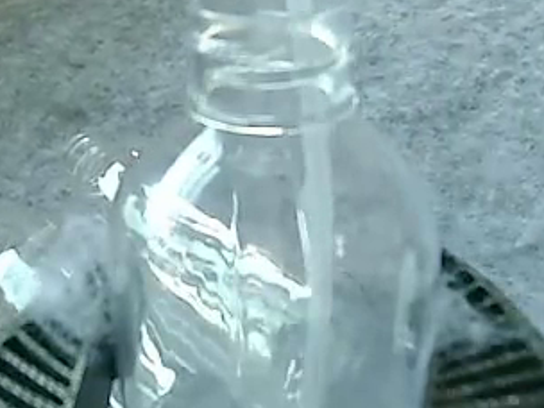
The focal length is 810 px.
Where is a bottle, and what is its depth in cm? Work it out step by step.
Location: (208, 219)
Endpoints: (117, 289), (436, 275)
Span in pixels = √((436 − 117)² + (289 − 275)²) = 319 px
Real span ≈ 4.5 cm
Depth = focal length × real span ÷ span in pixels = 810 × 4.5 ÷ 319 = 11.4 cm
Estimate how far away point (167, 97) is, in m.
0.32
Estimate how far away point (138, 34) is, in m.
0.35
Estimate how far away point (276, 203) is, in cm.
10.9
